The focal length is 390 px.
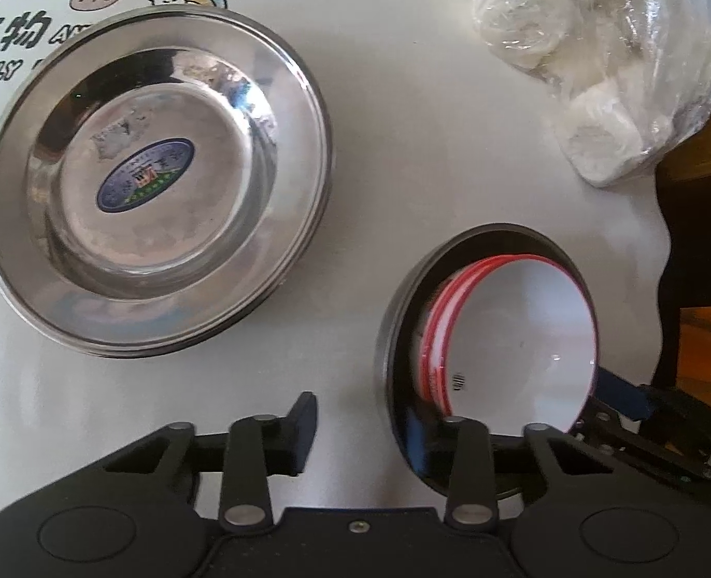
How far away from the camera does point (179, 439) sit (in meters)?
0.083

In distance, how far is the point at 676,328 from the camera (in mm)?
451

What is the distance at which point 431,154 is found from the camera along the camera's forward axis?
21.3 cm

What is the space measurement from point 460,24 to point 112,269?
0.912 ft

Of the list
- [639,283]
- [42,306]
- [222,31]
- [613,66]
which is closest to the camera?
[42,306]

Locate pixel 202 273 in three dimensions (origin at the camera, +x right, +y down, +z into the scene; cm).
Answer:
(-6.5, -0.7, 15.4)

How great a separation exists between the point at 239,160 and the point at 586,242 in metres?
0.243

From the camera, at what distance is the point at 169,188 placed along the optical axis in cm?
15.9

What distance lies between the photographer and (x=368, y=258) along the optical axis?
0.642ft

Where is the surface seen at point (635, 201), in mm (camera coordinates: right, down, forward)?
(255, -83, 279)

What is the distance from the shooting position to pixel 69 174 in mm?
140

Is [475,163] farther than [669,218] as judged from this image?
No

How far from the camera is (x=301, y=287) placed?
18.4 cm

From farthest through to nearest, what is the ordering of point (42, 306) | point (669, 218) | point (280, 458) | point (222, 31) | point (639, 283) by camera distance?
point (669, 218)
point (639, 283)
point (222, 31)
point (42, 306)
point (280, 458)

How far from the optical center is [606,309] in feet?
0.833

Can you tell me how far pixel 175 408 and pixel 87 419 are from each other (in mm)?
48

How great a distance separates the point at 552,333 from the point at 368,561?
15.5 cm

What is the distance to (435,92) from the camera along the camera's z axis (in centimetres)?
21.8

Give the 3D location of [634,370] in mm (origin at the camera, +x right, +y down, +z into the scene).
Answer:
(241, 68, 264)

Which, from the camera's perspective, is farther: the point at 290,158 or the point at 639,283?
the point at 639,283

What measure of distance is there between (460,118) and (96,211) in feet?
0.698

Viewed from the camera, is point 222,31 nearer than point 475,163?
Yes

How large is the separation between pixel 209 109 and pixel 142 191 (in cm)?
5.1
